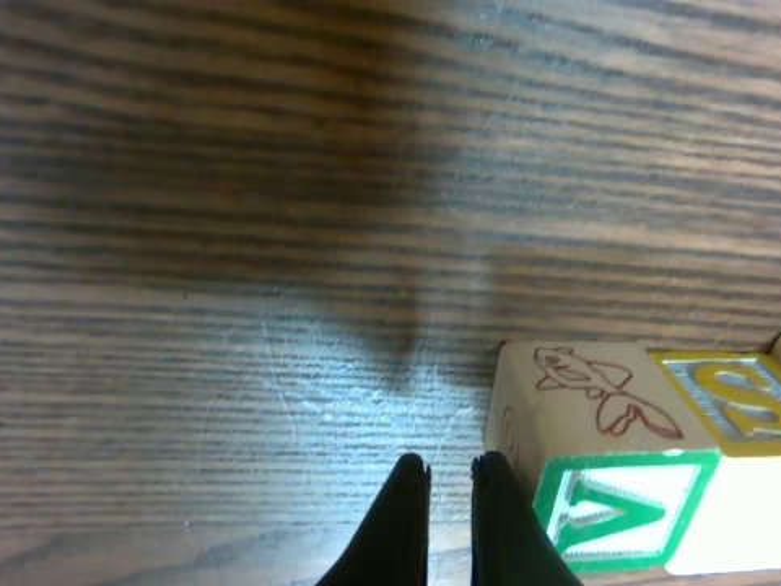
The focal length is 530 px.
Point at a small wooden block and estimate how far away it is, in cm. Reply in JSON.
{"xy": [597, 433], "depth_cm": 8.3}
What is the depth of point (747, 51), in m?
0.08
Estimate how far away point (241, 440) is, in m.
0.11
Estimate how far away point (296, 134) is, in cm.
8.0
